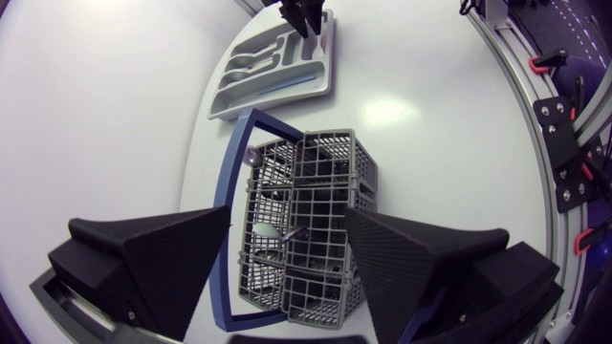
camera range to pixel (157,101): 61.5 cm.
pixel (462,89) observed depth: 26.7 cm.
farther target (pixel (319,111), pixel (152,185)): Pixel (152,185).
pixel (312,77) distance from lens: 45.2 cm.
estimated depth of pixel (329,246): 19.9 cm.
depth reading for pixel (366,97): 36.7 cm.
3D distance between pixel (152,185) and pixel (312,77): 55.9 cm.
